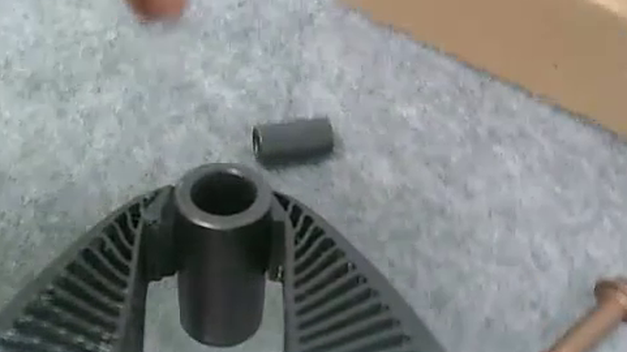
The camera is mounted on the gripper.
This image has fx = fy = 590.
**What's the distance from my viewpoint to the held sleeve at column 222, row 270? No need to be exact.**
0.12 metres

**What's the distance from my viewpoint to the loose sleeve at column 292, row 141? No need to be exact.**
0.26 metres

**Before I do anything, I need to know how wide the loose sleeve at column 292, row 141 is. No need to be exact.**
0.02 metres

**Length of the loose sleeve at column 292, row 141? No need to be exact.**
0.04 metres

